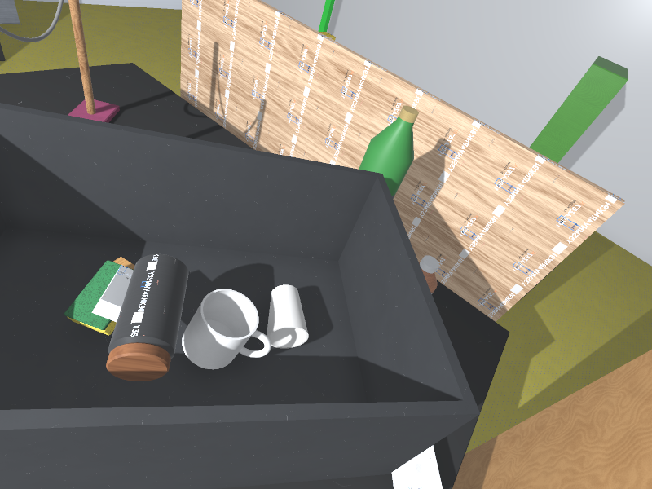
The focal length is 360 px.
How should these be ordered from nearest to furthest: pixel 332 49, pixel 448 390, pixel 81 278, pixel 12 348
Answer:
pixel 448 390 → pixel 12 348 → pixel 81 278 → pixel 332 49

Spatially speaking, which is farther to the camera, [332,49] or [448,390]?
[332,49]

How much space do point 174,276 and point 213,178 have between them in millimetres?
188

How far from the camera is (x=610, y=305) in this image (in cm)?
205.3

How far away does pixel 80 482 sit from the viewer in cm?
33.9

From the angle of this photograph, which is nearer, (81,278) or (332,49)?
(81,278)

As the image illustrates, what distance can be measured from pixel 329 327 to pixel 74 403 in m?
0.37

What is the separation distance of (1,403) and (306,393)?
373 mm

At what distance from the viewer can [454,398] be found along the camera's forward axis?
366mm

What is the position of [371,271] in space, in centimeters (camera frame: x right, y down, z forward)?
(7.4, 4.5, 59.1)

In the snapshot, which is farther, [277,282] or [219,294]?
[277,282]

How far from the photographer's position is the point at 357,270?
2.127 ft

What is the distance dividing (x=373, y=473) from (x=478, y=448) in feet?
2.13

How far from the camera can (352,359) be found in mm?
599

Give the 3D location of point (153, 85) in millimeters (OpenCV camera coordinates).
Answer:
(-503, -462, 1048)

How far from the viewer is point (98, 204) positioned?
1.897ft

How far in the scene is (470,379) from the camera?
2.111ft

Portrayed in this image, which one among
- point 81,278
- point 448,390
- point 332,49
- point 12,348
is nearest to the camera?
point 448,390

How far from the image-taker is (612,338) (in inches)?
72.72

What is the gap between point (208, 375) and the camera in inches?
20.21

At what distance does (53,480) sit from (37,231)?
1.406 feet

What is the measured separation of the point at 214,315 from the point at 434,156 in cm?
63.2

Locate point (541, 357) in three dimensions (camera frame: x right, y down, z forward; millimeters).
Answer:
(965, 505, 1608)
